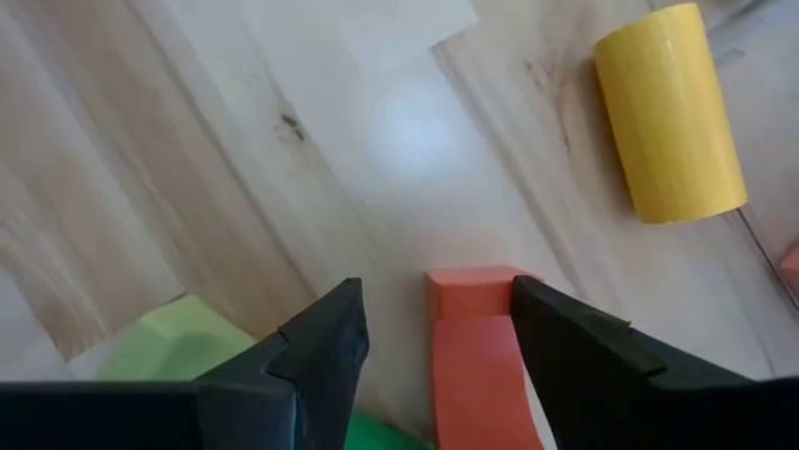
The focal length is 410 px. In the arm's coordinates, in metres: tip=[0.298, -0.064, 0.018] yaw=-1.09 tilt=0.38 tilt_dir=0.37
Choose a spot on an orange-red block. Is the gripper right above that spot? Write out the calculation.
Orange-red block: pixel (481, 355)
Spot straight below the gripper: (445, 296)
Gap right in the image: about 0.011 m
Gap up in the image: about -0.018 m
Image right, in the arm's axes = (cos(yaw), sin(yaw)) = (cos(-1.09), sin(-1.09)) = (0.462, -0.887)
Image up, in the arm's axes = (-sin(yaw), cos(yaw)) = (0.887, 0.462)
Move = gap right * image right + gap up * image up = 0.011 * (0.462, -0.887) + (-0.018) * (0.887, 0.462) = (-0.011, -0.018) m
New position = tip + move = (0.298, -0.064) + (-0.011, -0.018) = (0.287, -0.082) m
Distance to move = sqrt((-0.011)^2 + (-0.018)^2) = 0.021 m
Lined up (within 0.02 m)? 0.021 >= 0.02, so no
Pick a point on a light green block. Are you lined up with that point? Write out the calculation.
Light green block: pixel (176, 341)
Spot straight below the gripper: (445, 296)
Gap right in the image: about -0.072 m
Gap up in the image: about -0.012 m
Image right, in the arm's axes = (cos(yaw), sin(yaw)) = (cos(-1.09), sin(-1.09)) = (0.462, -0.887)
Image up, in the arm's axes = (-sin(yaw), cos(yaw)) = (0.887, 0.462)
Move = gap right * image right + gap up * image up = -0.072 * (0.462, -0.887) + (-0.012) * (0.887, 0.462) = (-0.044, 0.058) m
New position = tip + move = (0.298, -0.064) + (-0.044, 0.058) = (0.254, -0.006) m
Distance to move = sqrt((-0.044)^2 + 0.058^2) = 0.073 m
Lined up (within 0.02 m)? 0.073 >= 0.02, so no
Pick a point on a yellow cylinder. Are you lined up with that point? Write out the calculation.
Yellow cylinder: pixel (668, 113)
Spot straight below the gripper: (445, 296)
Gap right in the image: about 0.063 m
Gap up in the image: about 0.050 m
Image right, in the arm's axes = (cos(yaw), sin(yaw)) = (cos(-1.09), sin(-1.09)) = (0.462, -0.887)
Image up, in the arm's axes = (-sin(yaw), cos(yaw)) = (0.887, 0.462)
Move = gap right * image right + gap up * image up = 0.063 * (0.462, -0.887) + 0.050 * (0.887, 0.462) = (0.073, -0.033) m
New position = tip + move = (0.298, -0.064) + (0.073, -0.033) = (0.371, -0.097) m
Distance to move = sqrt(0.073^2 + (-0.033)^2) = 0.080 m
Lined up (within 0.02 m)? 0.080 >= 0.02, so no
